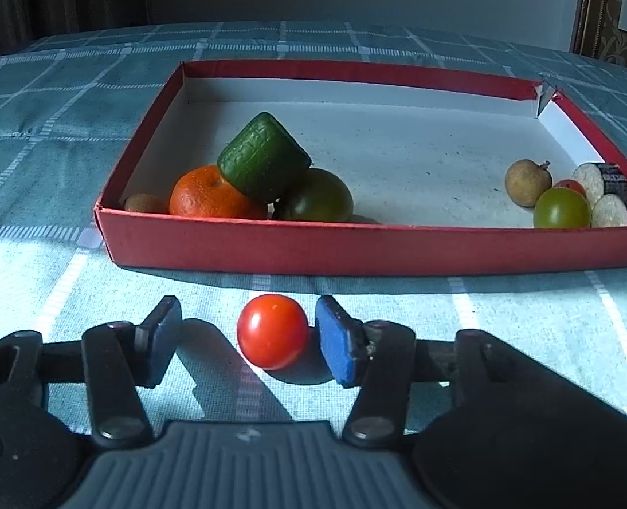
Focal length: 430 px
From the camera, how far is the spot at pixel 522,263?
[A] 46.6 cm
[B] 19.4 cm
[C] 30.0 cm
[B] 19.4 cm
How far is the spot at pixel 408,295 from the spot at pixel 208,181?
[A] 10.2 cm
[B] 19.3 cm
[A] 10.2 cm
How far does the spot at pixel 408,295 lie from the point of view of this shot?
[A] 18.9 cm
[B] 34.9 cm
[A] 18.9 cm
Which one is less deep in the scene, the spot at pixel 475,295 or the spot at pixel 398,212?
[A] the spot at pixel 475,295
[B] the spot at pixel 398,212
[A] the spot at pixel 475,295
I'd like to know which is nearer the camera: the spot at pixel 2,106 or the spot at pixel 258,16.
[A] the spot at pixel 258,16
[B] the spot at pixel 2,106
[B] the spot at pixel 2,106
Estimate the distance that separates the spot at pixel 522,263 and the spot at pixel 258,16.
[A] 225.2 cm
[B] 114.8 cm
[B] 114.8 cm
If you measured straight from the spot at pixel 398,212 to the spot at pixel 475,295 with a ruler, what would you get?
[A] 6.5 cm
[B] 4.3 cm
[A] 6.5 cm
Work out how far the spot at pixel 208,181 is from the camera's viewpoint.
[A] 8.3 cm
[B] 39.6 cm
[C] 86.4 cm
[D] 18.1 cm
[D] 18.1 cm
